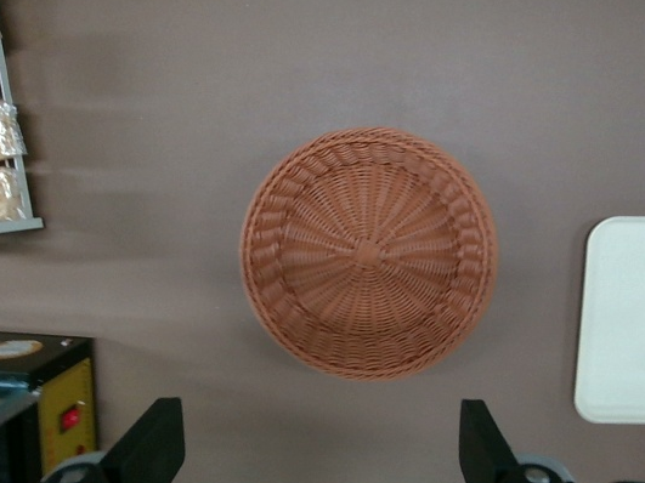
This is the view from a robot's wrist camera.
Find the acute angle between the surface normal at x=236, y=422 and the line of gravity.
0 degrees
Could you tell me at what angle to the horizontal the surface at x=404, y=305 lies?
2 degrees
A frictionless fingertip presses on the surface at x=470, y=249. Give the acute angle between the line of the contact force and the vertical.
60 degrees
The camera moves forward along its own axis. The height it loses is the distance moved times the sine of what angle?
79 degrees
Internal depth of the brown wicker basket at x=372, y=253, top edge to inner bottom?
1.9 inches
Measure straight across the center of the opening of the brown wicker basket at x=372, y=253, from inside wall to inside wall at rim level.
10.8 inches
